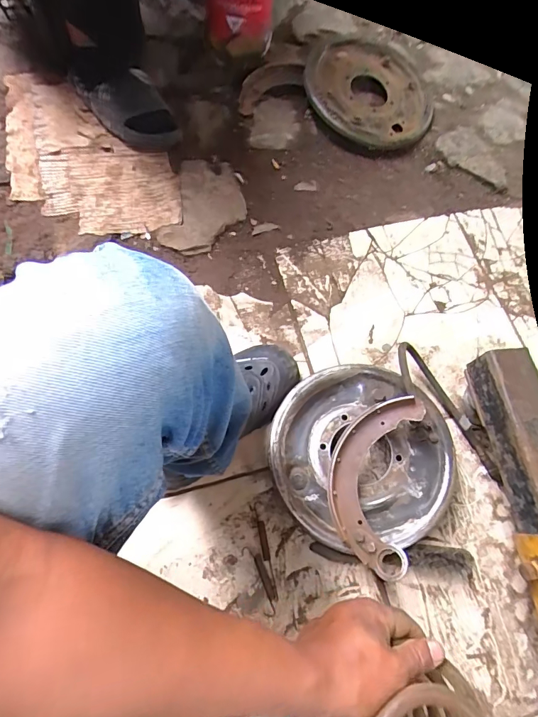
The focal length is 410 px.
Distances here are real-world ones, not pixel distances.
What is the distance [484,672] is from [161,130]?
1.012 m

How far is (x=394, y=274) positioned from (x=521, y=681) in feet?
2.109

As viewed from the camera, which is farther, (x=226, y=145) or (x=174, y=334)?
(x=226, y=145)

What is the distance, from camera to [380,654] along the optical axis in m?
0.299

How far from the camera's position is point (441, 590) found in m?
0.582

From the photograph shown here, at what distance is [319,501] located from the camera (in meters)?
0.595

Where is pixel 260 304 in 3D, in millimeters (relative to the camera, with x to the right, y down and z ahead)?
(-15, -98, 734)

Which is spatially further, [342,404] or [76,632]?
[342,404]

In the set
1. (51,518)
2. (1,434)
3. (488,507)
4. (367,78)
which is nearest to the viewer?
(1,434)

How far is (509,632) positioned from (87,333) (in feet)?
2.291

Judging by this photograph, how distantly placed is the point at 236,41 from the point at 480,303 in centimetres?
72.6

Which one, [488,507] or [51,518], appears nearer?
[51,518]

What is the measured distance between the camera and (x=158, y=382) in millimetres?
198

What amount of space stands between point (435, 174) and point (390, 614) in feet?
2.685

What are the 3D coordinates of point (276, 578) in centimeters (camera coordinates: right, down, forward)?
(1.1, 31.1, 57.6)

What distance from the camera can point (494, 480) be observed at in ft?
2.109

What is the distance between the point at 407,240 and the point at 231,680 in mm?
750

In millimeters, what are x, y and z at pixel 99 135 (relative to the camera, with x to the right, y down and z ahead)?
(-314, -415, 756)

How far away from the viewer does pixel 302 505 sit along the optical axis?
580 millimetres

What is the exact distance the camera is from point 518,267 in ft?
2.588

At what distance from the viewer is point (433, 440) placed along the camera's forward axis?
60.5cm

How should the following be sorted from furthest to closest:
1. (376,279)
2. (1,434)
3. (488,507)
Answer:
(376,279)
(488,507)
(1,434)

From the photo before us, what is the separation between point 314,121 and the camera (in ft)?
2.768
